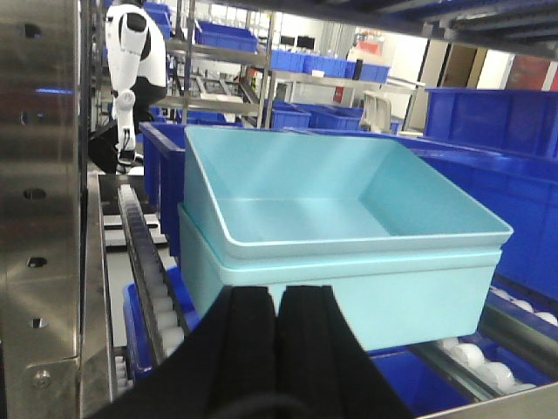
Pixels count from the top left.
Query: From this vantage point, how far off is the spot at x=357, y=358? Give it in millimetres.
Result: 91 mm
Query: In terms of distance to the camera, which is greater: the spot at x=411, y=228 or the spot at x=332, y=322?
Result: the spot at x=411, y=228
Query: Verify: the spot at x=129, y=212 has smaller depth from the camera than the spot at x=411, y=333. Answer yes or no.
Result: no
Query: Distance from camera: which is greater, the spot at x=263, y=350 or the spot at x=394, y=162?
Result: the spot at x=394, y=162
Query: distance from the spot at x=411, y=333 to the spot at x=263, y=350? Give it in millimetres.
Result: 407 mm
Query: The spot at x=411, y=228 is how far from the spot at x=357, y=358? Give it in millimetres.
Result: 531 mm
